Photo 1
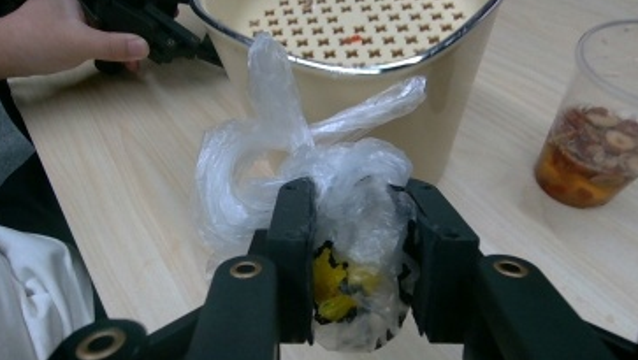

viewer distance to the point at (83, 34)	29.6 cm
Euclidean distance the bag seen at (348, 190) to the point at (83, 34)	29.6 cm
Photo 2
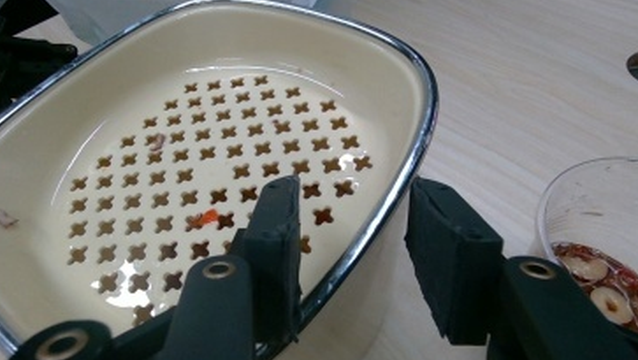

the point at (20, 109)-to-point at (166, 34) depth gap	2.4 cm
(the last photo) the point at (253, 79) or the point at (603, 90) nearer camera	the point at (253, 79)
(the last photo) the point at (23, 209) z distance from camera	13.0 cm
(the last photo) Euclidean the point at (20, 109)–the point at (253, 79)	9.1 cm
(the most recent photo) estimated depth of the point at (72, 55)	28.5 cm
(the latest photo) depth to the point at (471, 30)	33.9 cm
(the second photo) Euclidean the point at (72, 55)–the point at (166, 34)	16.7 cm
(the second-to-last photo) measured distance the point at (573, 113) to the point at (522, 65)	14.2 cm
